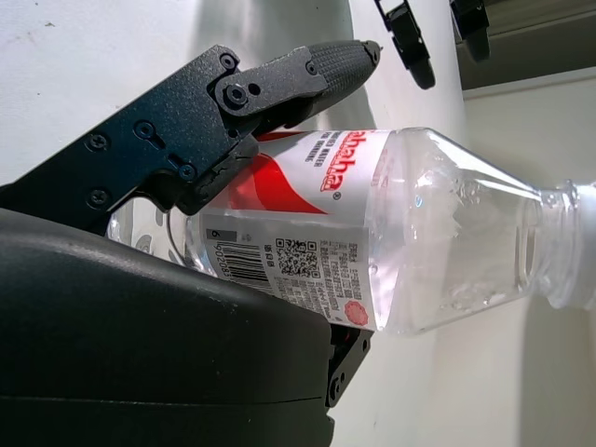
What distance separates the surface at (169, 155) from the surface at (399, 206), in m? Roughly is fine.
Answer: Around 0.05 m, point to point.
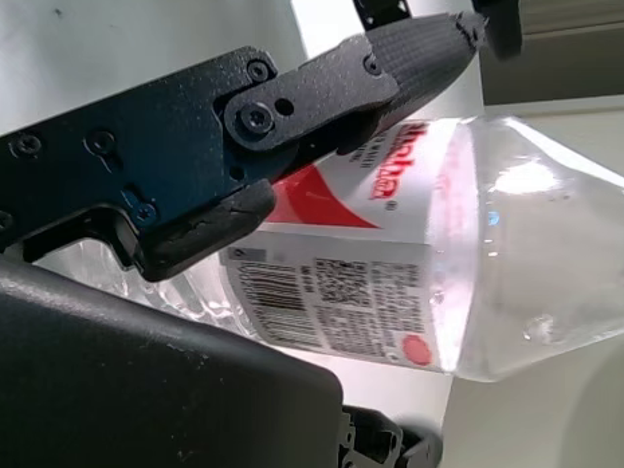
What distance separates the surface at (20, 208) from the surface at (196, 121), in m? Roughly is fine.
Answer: Around 0.03 m, point to point.
